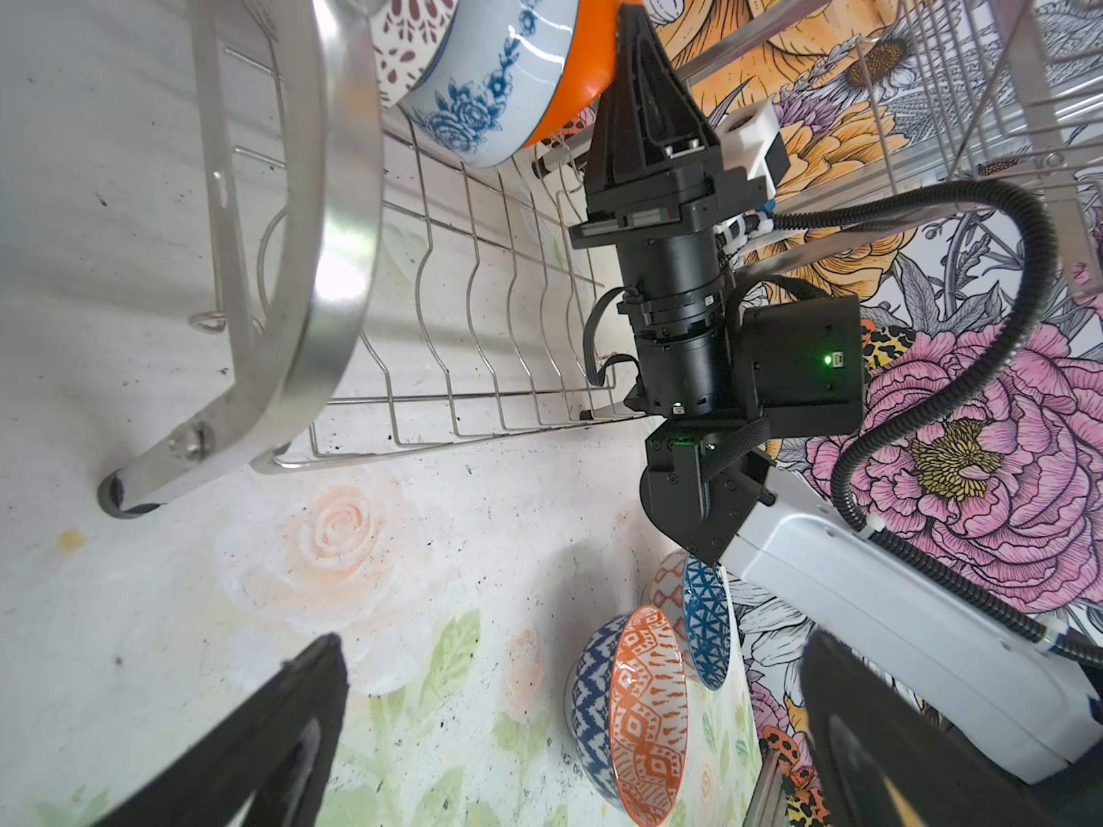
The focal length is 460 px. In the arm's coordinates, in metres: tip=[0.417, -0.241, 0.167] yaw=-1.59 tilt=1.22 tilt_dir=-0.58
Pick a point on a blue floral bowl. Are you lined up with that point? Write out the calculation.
Blue floral bowl: pixel (497, 78)
Where the gripper would land if lowered vertically: (228, 658)
Offset right in the picture ≈ -0.011 m (as if seen from straight overhead; perspective puts the point's pixel right of the landing spot)
Offset up in the picture ≈ 0.194 m
Picture right, in the arm's axes = (cos(yaw), sin(yaw)) = (cos(-1.59), sin(-1.59)) = (-0.019, -1.000)
Picture up, in the arm's axes = (-sin(yaw), cos(yaw)) = (1.000, -0.019)
Move = offset right × picture right + offset up × picture up = -0.011 × (-0.019, -1.000) + 0.194 × (1.000, -0.019) = (0.194, 0.007) m
Target = tip + move = (0.417, -0.241) + (0.194, 0.007) = (0.611, -0.234) m
Distance to move = √(0.194² + 0.007²) = 0.194 m
Lined up (within 0.02 m)? 0.194 ≥ 0.02, so no
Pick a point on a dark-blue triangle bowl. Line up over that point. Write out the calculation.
Dark-blue triangle bowl: pixel (705, 622)
Where the gripper would land if lowered vertically: (228, 658)
Offset right in the picture ≈ 0.400 m
Offset up in the picture ≈ 0.019 m
Picture right, in the arm's axes = (cos(yaw), sin(yaw)) = (cos(-1.59), sin(-1.59)) = (-0.019, -1.000)
Picture up, in the arm's axes = (-sin(yaw), cos(yaw)) = (1.000, -0.019)
Move = offset right × picture right + offset up × picture up = 0.400 × (-0.019, -1.000) + 0.019 × (1.000, -0.019) = (0.011, -0.400) m
Target = tip + move = (0.417, -0.241) + (0.011, -0.400) = (0.428, -0.641) m
Distance to move = √(0.011² + (-0.400)²) = 0.400 m
Lined up before moving (within 0.02 m)? 0.400 ≥ 0.02, so no
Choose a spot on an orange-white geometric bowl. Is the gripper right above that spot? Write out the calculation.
Orange-white geometric bowl: pixel (646, 715)
Where the gripper would land if lowered vertically: (228, 658)
Offset right in the picture ≈ 0.283 m
Offset up in the picture ≈ -0.043 m
Picture right, in the arm's axes = (cos(yaw), sin(yaw)) = (cos(-1.59), sin(-1.59)) = (-0.019, -1.000)
Picture up, in the arm's axes = (-sin(yaw), cos(yaw)) = (1.000, -0.019)
Move = offset right × picture right + offset up × picture up = 0.283 × (-0.019, -1.000) + (-0.043) × (1.000, -0.019) = (-0.048, -0.282) m
Target = tip + move = (0.417, -0.241) + (-0.048, -0.282) = (0.369, -0.523) m
Distance to move = √((-0.048)² + (-0.282)²) = 0.286 m
Lined up (within 0.02 m)? 0.286 ≥ 0.02, so no
